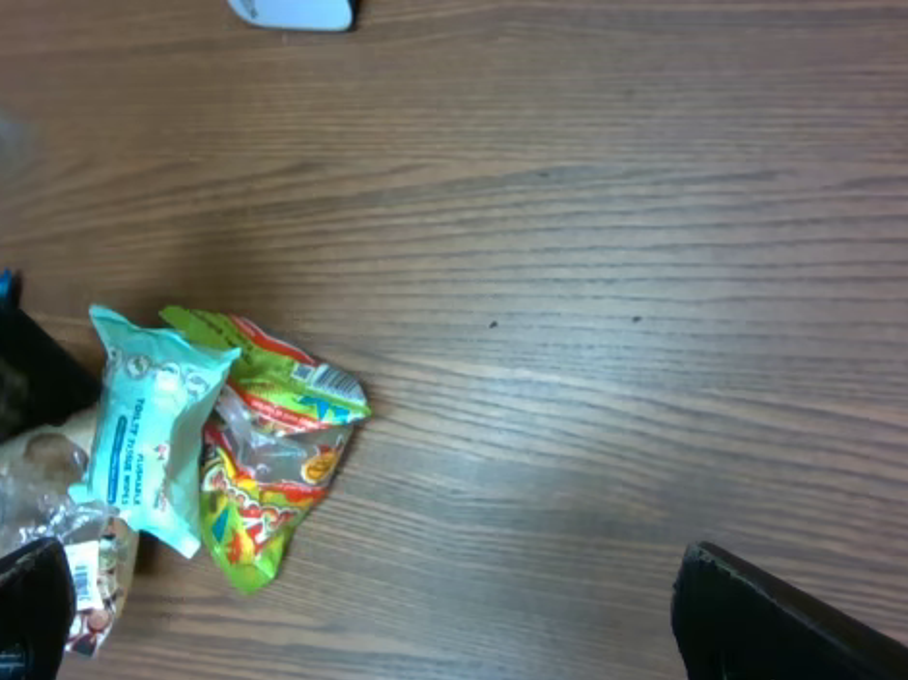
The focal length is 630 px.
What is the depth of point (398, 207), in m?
0.391
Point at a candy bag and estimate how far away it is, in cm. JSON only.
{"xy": [290, 404], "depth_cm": 35.3}
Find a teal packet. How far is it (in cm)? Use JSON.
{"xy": [167, 373], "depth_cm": 32.1}
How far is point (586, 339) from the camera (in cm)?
34.8
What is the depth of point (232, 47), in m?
0.444
